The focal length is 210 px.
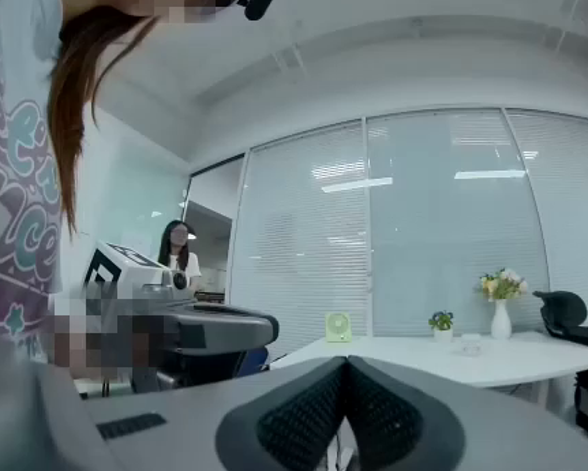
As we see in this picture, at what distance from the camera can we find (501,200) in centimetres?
80.6

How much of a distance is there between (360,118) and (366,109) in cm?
9.6

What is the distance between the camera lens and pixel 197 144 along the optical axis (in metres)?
2.46

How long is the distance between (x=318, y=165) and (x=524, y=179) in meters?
1.40

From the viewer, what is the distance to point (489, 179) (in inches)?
34.24

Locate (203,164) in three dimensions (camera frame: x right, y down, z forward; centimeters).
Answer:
(-99.5, -76.9, 223.9)

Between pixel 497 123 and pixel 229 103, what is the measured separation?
2771 mm

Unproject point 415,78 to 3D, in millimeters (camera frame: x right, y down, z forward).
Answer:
(897, -1334, 1299)

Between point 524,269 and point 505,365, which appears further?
point 524,269

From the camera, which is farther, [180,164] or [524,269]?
[180,164]

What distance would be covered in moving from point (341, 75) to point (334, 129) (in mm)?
670

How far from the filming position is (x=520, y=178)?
75.9 centimetres

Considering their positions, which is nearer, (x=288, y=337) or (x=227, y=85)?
(x=288, y=337)

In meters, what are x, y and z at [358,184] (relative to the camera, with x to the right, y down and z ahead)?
(0.408, -0.340, 1.300)

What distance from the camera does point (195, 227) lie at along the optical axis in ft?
7.35

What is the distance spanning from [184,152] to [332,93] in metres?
1.73

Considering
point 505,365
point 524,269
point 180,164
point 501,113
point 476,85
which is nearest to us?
point 505,365

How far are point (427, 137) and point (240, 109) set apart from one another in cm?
199.4

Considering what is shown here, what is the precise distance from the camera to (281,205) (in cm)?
156.9

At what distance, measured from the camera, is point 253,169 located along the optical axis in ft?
6.08

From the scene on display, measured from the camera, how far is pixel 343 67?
1.70 m

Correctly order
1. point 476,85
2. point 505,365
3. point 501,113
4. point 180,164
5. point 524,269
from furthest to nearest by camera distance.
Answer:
1. point 180,164
2. point 476,85
3. point 501,113
4. point 524,269
5. point 505,365

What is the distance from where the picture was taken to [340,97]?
1.59 metres
